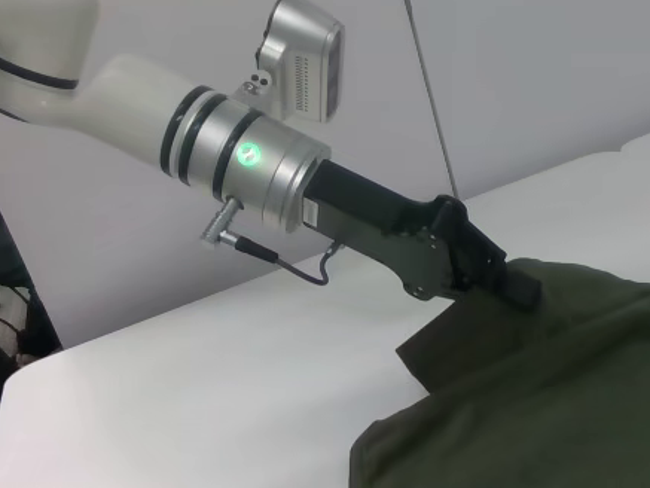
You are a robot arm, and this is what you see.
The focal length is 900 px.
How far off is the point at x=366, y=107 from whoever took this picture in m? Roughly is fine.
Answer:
0.83 m.
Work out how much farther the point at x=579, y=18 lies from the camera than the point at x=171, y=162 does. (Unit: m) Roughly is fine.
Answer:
0.36 m.
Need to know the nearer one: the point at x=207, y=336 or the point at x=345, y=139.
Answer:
The point at x=207, y=336.
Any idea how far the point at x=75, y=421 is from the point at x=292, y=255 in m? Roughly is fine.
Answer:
0.28 m.
